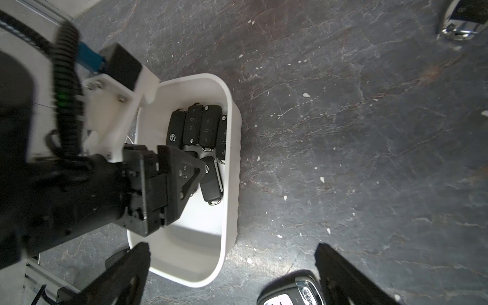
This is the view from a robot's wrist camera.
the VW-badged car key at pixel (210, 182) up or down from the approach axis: down
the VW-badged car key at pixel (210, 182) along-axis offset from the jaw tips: 14.5 centimetres
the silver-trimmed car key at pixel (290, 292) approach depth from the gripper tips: 5.0 centimetres
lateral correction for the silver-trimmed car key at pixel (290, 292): right
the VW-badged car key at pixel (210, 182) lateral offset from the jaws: left: 3.7 centimetres
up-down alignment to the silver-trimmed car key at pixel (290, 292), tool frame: down: 14.0 centimetres
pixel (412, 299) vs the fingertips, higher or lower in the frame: lower
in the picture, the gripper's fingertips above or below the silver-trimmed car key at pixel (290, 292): above
